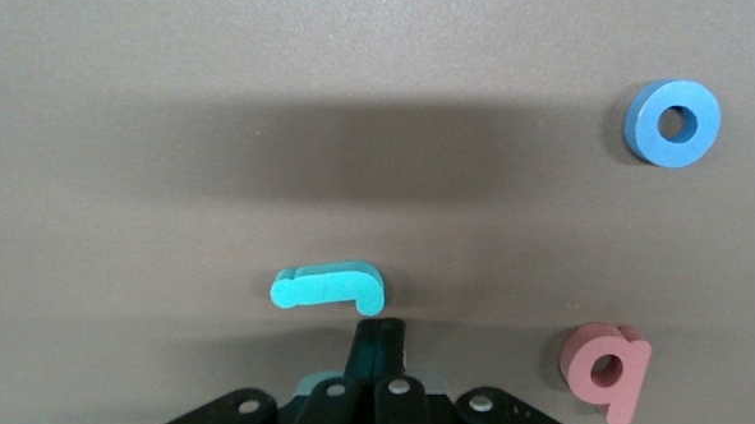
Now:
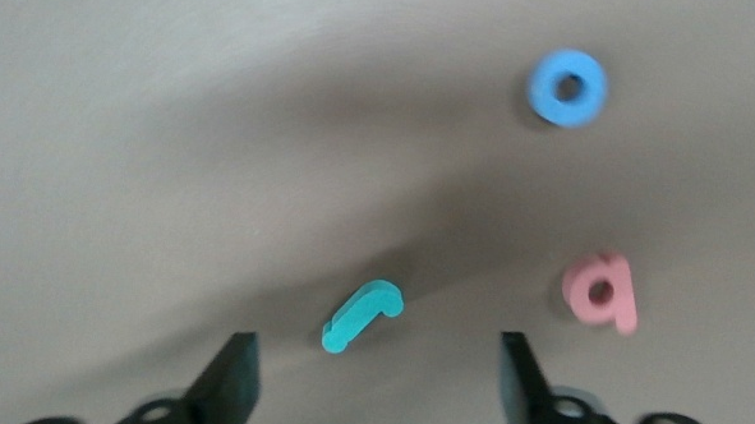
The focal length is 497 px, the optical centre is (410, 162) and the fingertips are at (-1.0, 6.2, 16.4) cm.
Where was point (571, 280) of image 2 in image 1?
[579, 343]
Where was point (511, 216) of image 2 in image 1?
[546, 244]
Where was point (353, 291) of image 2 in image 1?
[334, 260]
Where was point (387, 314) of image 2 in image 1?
[360, 308]
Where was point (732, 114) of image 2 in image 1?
out of view
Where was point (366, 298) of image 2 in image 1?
[343, 275]
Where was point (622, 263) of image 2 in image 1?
[644, 347]
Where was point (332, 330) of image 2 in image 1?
[290, 282]
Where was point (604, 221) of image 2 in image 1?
[643, 291]
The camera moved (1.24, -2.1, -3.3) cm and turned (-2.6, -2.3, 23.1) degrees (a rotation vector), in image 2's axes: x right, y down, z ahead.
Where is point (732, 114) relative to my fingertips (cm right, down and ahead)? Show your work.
Match in image 1: out of view, so can't triangulate
Depth ≈ 18.4 cm
Right of the camera ≈ 12.1 cm
Down from the camera ≈ -1.8 cm
Offset = (right, down, depth) - fingertips = (12.1, -1.8, 18.4) - (-1.0, 6.2, 16.4) = (13.1, -8.0, 2.0) cm
Is that point where the fingertips would close? no
